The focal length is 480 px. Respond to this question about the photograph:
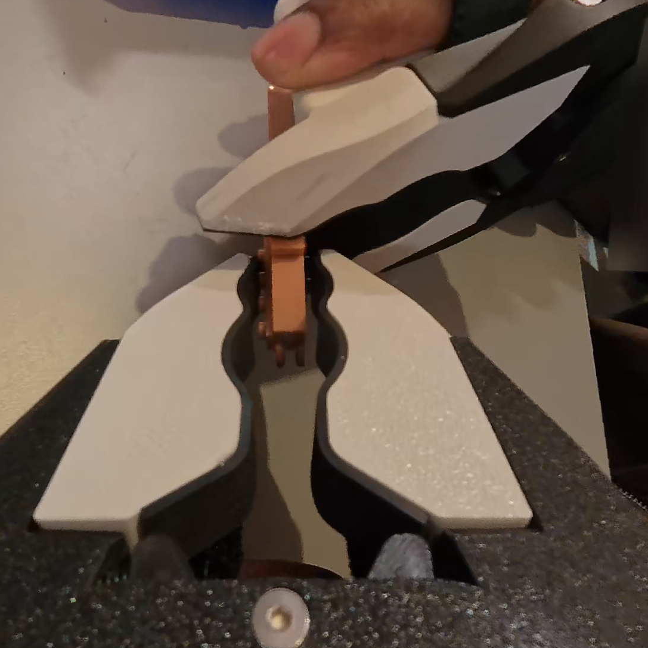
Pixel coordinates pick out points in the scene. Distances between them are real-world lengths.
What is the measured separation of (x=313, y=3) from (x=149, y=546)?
0.356ft

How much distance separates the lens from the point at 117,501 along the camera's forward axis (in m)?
0.065

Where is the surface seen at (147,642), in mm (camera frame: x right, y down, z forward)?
(-18, 32, 49)

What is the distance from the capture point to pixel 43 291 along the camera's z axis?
148mm

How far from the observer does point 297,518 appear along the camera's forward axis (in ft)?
0.560

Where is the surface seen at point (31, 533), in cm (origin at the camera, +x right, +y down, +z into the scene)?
(-3.8, 2.7, 6.1)

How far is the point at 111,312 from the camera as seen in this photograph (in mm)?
158

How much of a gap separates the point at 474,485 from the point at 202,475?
0.125 ft

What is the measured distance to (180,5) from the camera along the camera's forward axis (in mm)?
231

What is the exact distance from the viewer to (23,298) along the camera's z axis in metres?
0.144

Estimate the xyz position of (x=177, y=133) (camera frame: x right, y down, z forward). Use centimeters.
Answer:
(-6.6, -8.4, 20.1)

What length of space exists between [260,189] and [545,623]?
86 mm

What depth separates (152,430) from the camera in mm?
75

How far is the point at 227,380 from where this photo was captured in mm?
84

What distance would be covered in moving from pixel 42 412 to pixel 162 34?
211 millimetres

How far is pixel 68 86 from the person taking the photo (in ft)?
0.583
